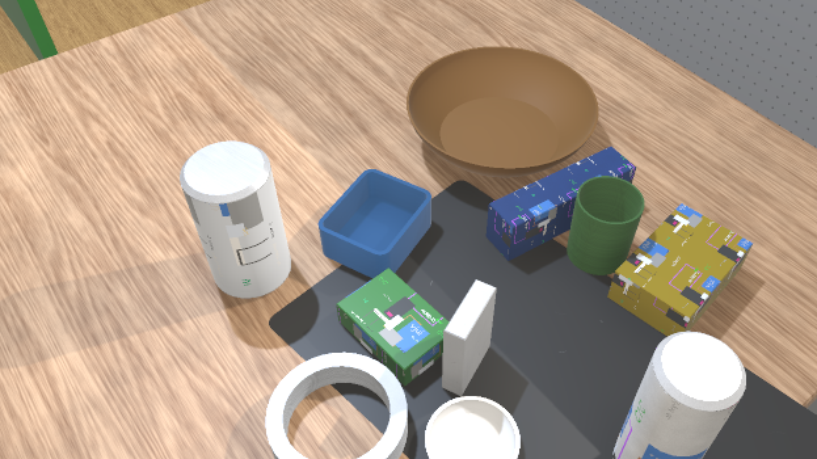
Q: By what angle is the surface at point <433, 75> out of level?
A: 62 degrees
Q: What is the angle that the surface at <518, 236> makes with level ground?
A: 90 degrees
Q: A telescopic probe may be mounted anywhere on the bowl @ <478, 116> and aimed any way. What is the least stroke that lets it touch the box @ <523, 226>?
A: 0.9 centimeters
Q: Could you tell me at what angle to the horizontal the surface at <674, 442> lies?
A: 90 degrees
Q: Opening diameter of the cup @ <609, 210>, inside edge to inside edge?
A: 5.2 centimeters
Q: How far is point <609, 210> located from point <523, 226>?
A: 8.4 centimeters
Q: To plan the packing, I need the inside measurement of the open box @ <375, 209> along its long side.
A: 7.8 centimeters
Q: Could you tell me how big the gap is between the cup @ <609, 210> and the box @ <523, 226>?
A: 0.5 centimeters
